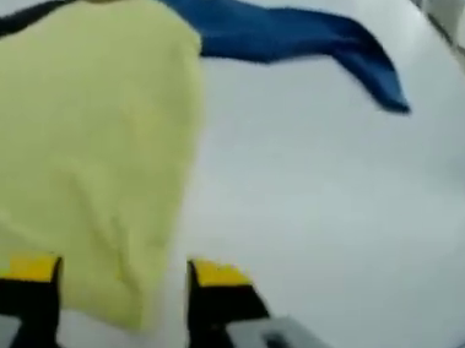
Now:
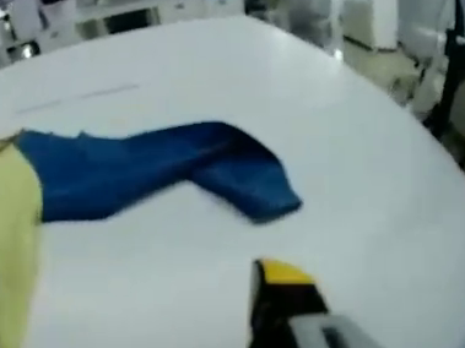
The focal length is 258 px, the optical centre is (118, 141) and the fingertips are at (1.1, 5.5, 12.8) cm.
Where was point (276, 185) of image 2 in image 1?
[393, 85]
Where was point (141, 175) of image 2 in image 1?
[293, 40]
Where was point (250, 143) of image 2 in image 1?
[376, 47]
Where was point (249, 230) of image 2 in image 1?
[379, 111]
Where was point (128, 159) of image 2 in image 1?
[277, 25]
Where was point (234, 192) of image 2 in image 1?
[368, 78]
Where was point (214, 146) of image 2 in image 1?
[349, 37]
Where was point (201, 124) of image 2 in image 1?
[338, 17]
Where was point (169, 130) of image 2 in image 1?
[311, 13]
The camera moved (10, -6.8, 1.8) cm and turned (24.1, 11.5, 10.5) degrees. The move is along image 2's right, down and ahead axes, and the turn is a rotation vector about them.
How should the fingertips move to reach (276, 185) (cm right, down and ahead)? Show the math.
Same point in image 1: (393, 85)
Lens distortion: too large to triangulate
Estimated depth: about 19.9 cm
Right of the camera: about 14.2 cm
Down from the camera: about 3.9 cm
From the fingertips = (right, down, depth) - fingertips = (14.2, 3.9, 19.9) - (1.1, 5.5, 12.8) = (13.1, -1.6, 7.1) cm
Would closing now pinch that exact spot? no
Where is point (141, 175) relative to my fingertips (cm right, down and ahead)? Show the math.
Same point in image 1: (293, 40)
Lens distortion: too large to triangulate
Estimated depth: about 25.5 cm
Right of the camera = (x - centre x) * depth / focal length = (141 - 118) * 25.5 / 258 = 2.3 cm
Down from the camera = (y - centre y) * depth / focal length = (175 - 141) * 25.5 / 258 = 3.4 cm
From the fingertips = (right, down, depth) - fingertips = (2.3, 3.4, 25.5) - (1.1, 5.5, 12.8) = (1.2, -2.1, 12.7) cm
Would closing now pinch that exact spot? no
